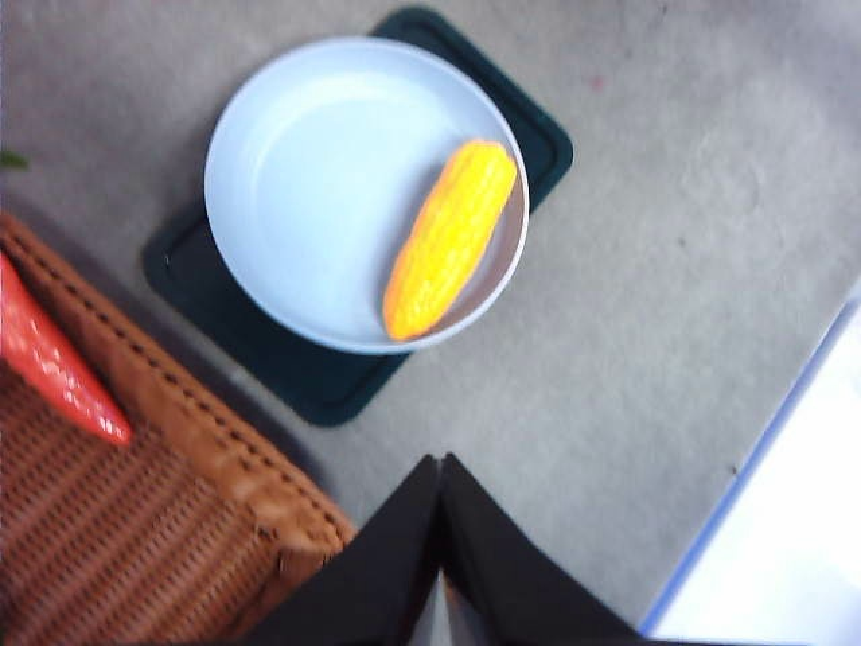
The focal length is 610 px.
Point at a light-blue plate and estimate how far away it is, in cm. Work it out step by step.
Location: (330, 147)
Endpoints: (205, 195), (526, 195)
Size in the image = 526 - 205 = 321 px
True size ≈ 20.4 cm
Distance from the camera = focal length × true size / size in the image = 610 × 20.4 / 321 = 38.8 cm
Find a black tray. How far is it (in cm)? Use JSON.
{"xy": [327, 384], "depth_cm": 38.7}
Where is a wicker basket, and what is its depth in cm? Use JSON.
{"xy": [168, 539], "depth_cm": 35.2}
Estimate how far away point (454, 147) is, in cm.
43.2
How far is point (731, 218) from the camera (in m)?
0.467
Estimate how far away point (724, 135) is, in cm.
47.8
